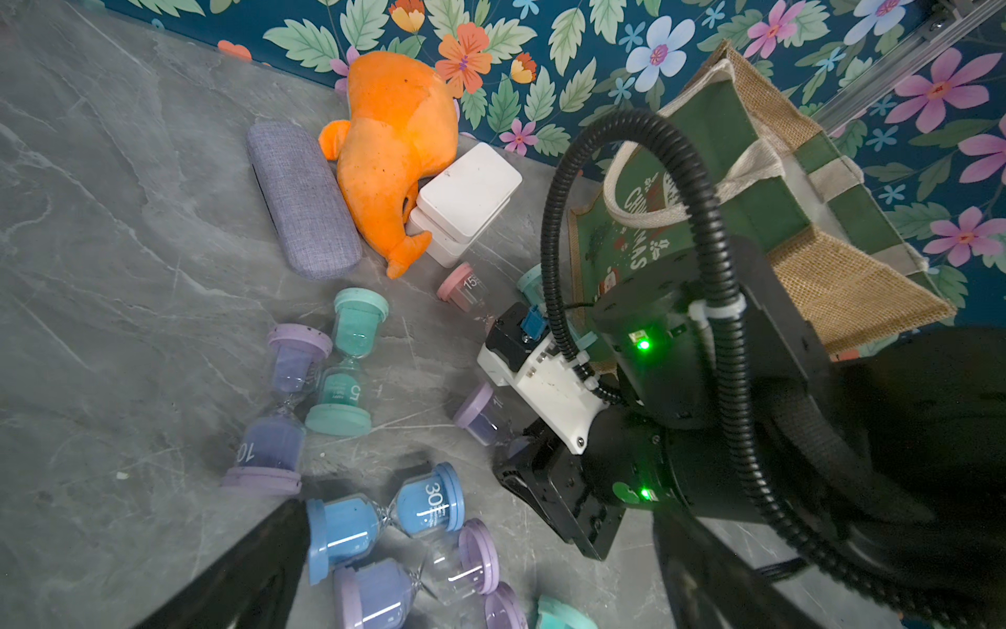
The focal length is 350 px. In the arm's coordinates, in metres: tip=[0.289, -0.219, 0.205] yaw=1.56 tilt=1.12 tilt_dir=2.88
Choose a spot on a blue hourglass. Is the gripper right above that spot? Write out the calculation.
Blue hourglass: pixel (384, 522)
Going straight down, the gripper lands at: (366, 545)
Error right in the picture ~ 0.011 m
Error up in the picture ~ 0.012 m
Picture right, in the arm's axes = (cos(yaw), sin(yaw)) = (cos(1.56), sin(1.56)) = (0.011, 1.000)
Picture up, in the arm's axes = (-sin(yaw), cos(yaw)) = (-1.000, 0.011)
Move = error right * picture right + error up * picture up = 0.011 * (0.011, 1.000) + 0.012 * (-1.000, 0.011) = (-0.012, 0.011) m
Target = tip + move = (0.289, -0.219) + (-0.012, 0.011) = (0.277, -0.208) m
Distance to move = sqrt((-0.012)**2 + 0.011**2) = 0.016 m
Lined up (within 0.02 m)? 0.016 < 0.02, so yes
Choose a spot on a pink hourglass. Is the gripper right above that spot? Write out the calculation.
Pink hourglass: pixel (462, 283)
Going straight down, the gripper lands at: (366, 545)
Error right in the picture ~ 0.053 m
Error up in the picture ~ 0.208 m
Picture right, in the arm's axes = (cos(yaw), sin(yaw)) = (cos(1.56), sin(1.56)) = (0.011, 1.000)
Picture up, in the arm's axes = (-sin(yaw), cos(yaw)) = (-1.000, 0.011)
Move = error right * picture right + error up * picture up = 0.053 * (0.011, 1.000) + 0.208 * (-1.000, 0.011) = (-0.207, 0.055) m
Target = tip + move = (0.289, -0.219) + (-0.207, 0.055) = (0.082, -0.164) m
Distance to move = sqrt((-0.207)**2 + 0.055**2) = 0.214 m
Lined up (within 0.02 m)? 0.214 >= 0.02, so no
